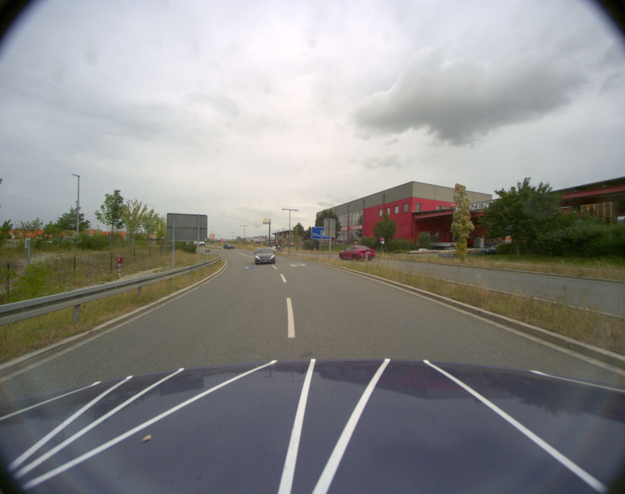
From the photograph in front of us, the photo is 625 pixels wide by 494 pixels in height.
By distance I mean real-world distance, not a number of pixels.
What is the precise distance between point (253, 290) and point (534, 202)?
2198cm

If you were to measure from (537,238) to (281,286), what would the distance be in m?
19.8

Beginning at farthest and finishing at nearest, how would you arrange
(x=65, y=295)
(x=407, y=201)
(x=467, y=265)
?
(x=407, y=201) > (x=467, y=265) > (x=65, y=295)

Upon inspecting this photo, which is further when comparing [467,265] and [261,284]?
[467,265]

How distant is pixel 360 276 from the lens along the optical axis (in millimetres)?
10834

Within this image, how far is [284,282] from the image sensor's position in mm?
10228

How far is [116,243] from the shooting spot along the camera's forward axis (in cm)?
2726

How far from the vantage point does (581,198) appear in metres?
23.9

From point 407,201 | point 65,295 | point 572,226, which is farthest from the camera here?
point 407,201

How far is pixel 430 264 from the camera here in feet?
52.0

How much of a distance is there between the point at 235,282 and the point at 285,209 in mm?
22681

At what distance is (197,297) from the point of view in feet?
26.2

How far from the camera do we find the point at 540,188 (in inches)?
660

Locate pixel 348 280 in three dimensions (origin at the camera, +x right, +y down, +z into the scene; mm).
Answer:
(1540, 1404, 9872)

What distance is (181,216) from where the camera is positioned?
52.7ft

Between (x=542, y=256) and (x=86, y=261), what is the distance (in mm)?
32806

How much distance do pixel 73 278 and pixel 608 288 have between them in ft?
67.2

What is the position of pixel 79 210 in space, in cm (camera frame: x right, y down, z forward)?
(-3058, -504, 2870)

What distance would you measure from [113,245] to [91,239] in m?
2.54

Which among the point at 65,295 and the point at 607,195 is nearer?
the point at 65,295

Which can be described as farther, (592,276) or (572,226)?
(572,226)

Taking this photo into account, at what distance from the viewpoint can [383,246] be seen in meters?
35.8

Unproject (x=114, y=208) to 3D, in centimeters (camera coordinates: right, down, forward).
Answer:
(-2111, -434, 2320)
